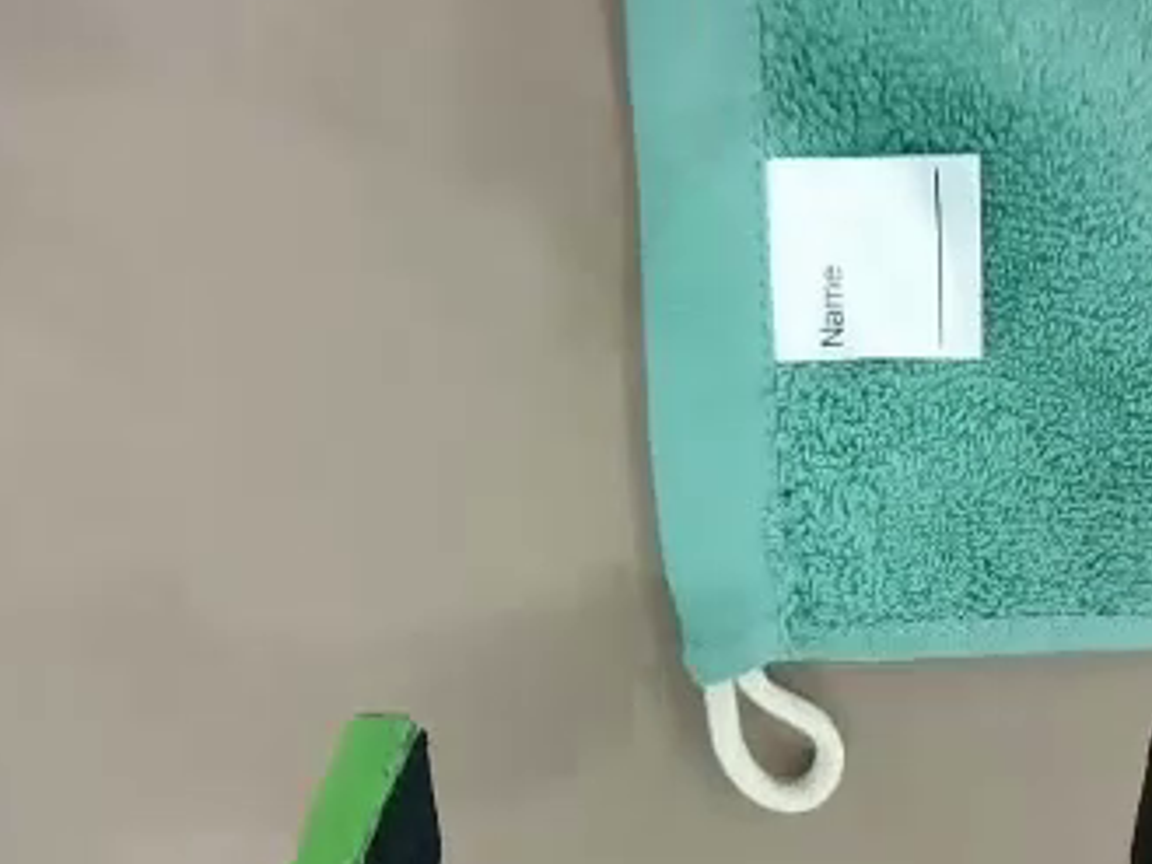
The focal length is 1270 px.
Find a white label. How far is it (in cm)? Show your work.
Pixel: (870, 260)
Edges: (766, 261), (980, 256)
Size in pixels = sqrt((980 - 766)^2 + (261 - 256)^2) = 214 px
Physical size: about 3.2 cm
Distance from the camera = focal length * physical size / size in pixels = 1270 * 3.2 / 214 = 19.0 cm
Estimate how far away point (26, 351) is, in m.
0.179
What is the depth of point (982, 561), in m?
0.205
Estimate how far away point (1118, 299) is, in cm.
19.1
